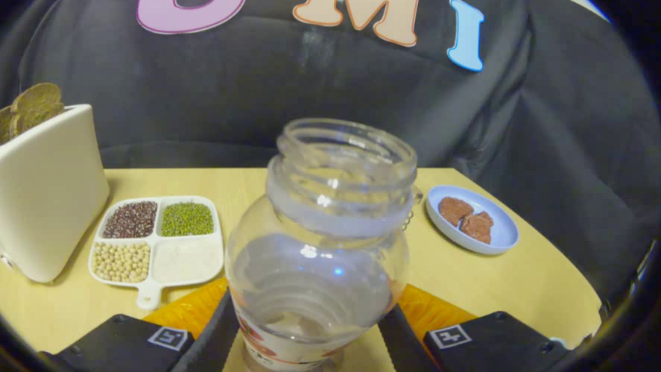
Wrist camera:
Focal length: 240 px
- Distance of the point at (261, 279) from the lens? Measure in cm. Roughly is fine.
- Around 7 centimeters.
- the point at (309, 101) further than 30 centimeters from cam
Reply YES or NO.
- YES
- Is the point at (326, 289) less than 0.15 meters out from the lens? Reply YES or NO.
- YES
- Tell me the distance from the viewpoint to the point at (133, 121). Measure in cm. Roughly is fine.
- Somewhere near 39 centimeters.
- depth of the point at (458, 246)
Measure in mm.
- It's 340 millimeters away.
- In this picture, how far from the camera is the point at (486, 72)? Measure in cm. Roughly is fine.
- Around 60 centimeters.
